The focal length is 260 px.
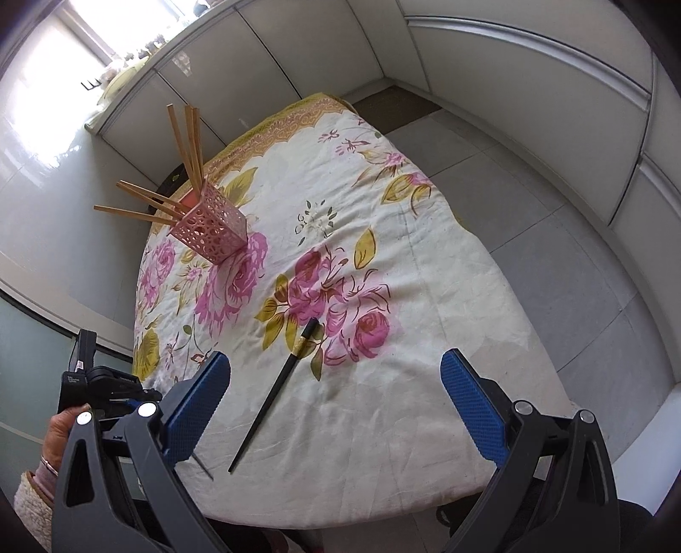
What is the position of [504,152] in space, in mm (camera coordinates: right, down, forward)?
(505, -389, 598)

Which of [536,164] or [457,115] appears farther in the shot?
[457,115]

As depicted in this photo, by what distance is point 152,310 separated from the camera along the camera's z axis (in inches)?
16.79

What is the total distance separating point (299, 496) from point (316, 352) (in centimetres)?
14.2

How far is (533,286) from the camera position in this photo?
43.5 centimetres

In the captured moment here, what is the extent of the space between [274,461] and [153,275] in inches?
19.06

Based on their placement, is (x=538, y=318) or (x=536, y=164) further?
(x=536, y=164)

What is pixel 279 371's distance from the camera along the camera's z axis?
0.246 metres

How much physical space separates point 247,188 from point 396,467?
1.545 feet

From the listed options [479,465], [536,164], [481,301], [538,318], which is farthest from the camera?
[536,164]

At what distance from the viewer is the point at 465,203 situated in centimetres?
59.0

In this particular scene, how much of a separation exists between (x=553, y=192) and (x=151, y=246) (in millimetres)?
1060

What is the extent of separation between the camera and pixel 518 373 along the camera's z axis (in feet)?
0.490

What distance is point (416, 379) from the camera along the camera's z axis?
7.34 inches

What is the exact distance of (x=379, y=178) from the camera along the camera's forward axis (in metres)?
0.303

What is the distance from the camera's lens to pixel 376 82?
0.975 m

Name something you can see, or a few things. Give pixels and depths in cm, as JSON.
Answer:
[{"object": "bench", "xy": [424, 340], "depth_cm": 19.7}]

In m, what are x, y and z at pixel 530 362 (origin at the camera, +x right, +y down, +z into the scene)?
(0.144, 0.060, 0.148)
